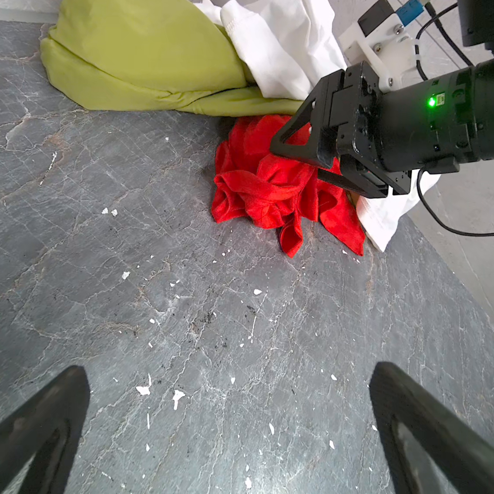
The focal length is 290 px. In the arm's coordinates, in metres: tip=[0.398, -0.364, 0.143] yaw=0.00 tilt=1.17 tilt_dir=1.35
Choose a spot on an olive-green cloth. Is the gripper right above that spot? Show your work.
Olive-green cloth: pixel (139, 48)
Spot straight below the gripper: (133, 428)
Gap right in the picture ≈ -0.064 m (measured parallel to the ground, though from here the point appears right of the landing spot)
Gap up in the picture ≈ 0.252 m
Picture right, in the arm's axes = (cos(yaw), sin(yaw)) = (cos(0.00), sin(0.00)) = (1.000, 0.000)
Picture up, in the arm's axes = (-sin(yaw), cos(yaw)) = (0.000, 1.000)
Move = gap right × picture right + gap up × picture up = -0.064 × (1.000, 0.000) + 0.252 × (0.000, 1.000) = (-0.064, 0.252) m
Target = tip + move = (0.398, -0.364) + (-0.064, 0.252) = (0.334, -0.112) m
Length of the move = √((-0.064)² + 0.252²) = 0.260 m
Lined up (within 0.02 m)? 0.260 ≥ 0.02, so no
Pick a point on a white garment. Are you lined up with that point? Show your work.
White garment: pixel (280, 44)
Spot straight below the gripper: (133, 428)
Gap right in the picture ≈ 0.066 m
Gap up in the picture ≈ 0.319 m
Picture right, in the arm's axes = (cos(yaw), sin(yaw)) = (cos(0.00), sin(0.00)) = (1.000, 0.000)
Picture up, in the arm's axes = (-sin(yaw), cos(yaw)) = (0.000, 1.000)
Move = gap right × picture right + gap up × picture up = 0.066 × (1.000, 0.000) + 0.319 × (0.000, 1.000) = (0.066, 0.319) m
Target = tip + move = (0.398, -0.364) + (0.066, 0.319) = (0.464, -0.045) m
Length of the move = √(0.066² + 0.319²) = 0.326 m
Lined up (within 0.02 m)? 0.326 ≥ 0.02, so no
